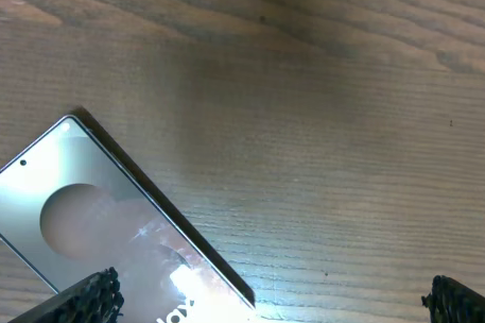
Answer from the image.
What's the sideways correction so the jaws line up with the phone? Left by 12.1 centimeters.
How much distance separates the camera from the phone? 19.9 centimeters.
